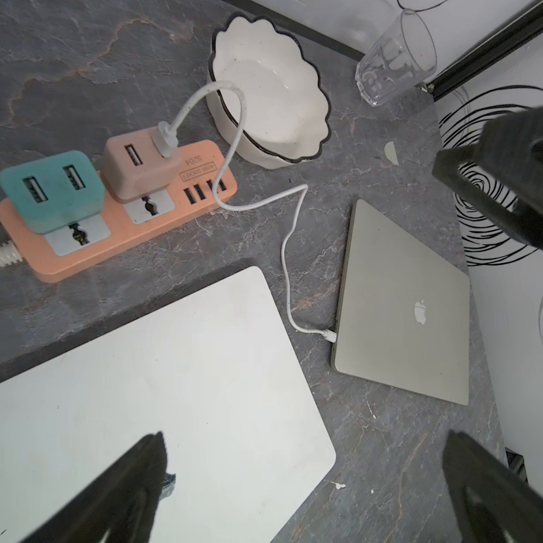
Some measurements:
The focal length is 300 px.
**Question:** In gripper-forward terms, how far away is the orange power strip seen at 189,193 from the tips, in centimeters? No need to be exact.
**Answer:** 19 centimeters.

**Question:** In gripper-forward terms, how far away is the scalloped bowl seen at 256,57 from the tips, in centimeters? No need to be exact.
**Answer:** 33 centimeters.

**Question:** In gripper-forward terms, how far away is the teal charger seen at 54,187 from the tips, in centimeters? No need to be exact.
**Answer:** 10 centimeters.

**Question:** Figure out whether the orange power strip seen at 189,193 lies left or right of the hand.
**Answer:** Left.

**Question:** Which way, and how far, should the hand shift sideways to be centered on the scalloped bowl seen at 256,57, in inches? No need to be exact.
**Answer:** Left: 2 inches.

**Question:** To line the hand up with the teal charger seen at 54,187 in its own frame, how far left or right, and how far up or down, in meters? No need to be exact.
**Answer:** Left: 0.13 meters, then up: 0.06 meters.

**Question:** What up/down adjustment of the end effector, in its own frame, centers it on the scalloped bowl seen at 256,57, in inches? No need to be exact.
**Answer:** Up: 5 inches.

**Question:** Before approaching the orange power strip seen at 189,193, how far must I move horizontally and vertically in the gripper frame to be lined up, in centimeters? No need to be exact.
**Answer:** Left: 9 centimeters, then up: 3 centimeters.

